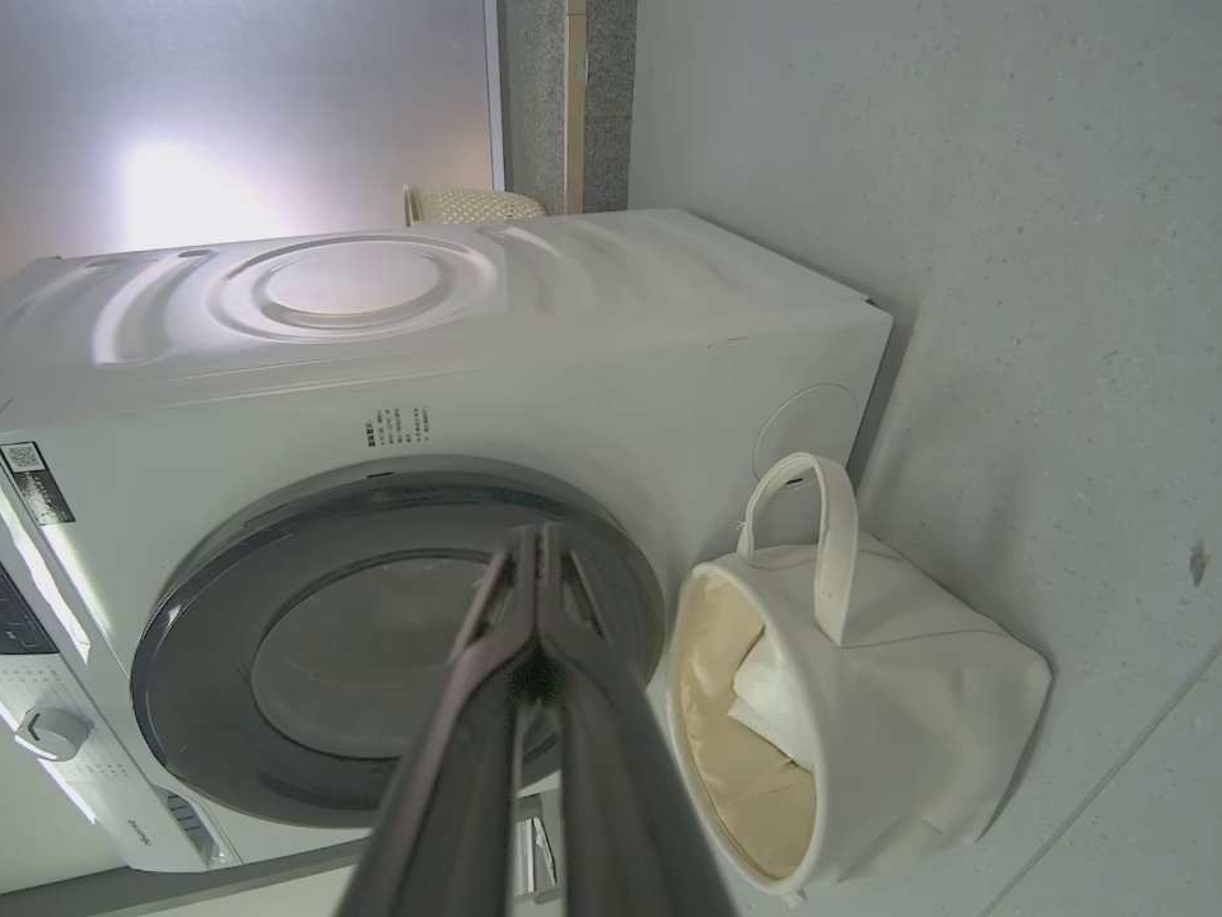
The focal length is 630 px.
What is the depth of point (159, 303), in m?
0.558
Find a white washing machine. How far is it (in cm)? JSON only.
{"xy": [180, 479], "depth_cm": 44.8}
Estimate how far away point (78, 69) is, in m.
1.009
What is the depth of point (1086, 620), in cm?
44.9
